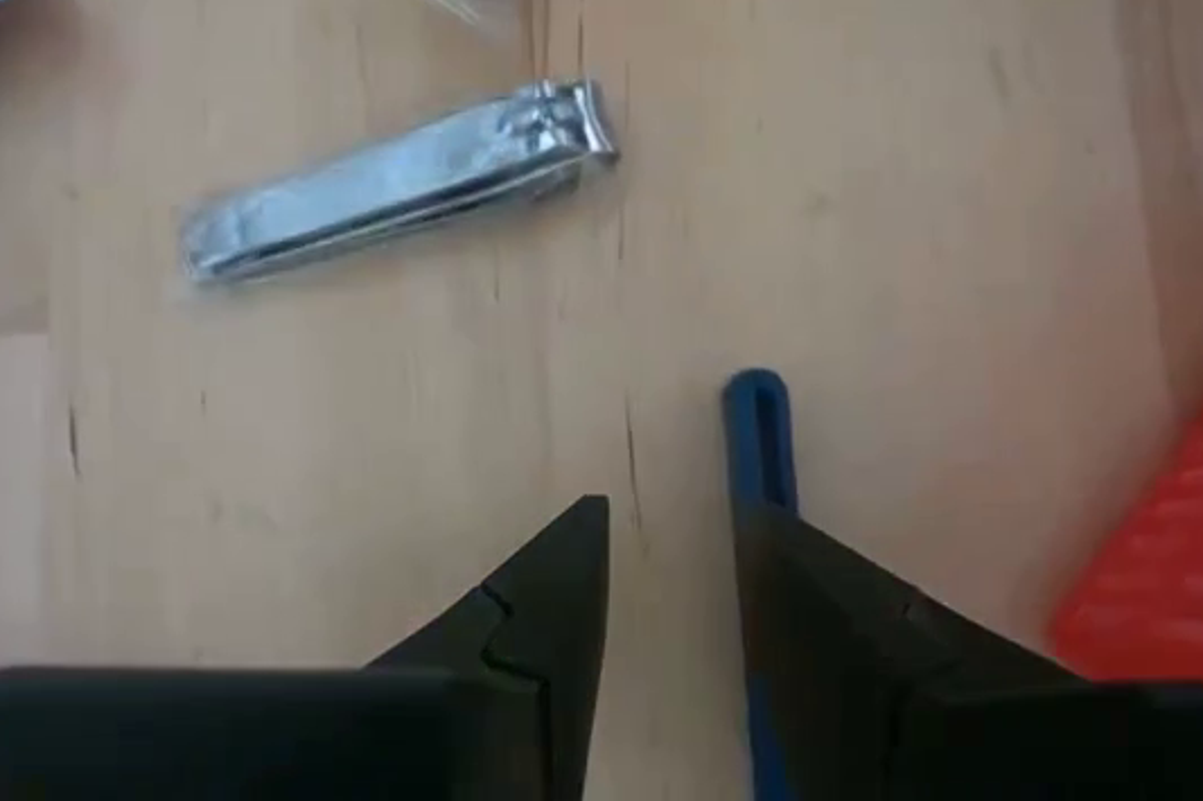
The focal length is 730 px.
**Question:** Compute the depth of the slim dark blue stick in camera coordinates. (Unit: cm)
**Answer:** 12.6 cm

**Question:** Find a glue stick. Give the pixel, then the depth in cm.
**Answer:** not found

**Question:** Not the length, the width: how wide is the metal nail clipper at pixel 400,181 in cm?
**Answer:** 1.5 cm

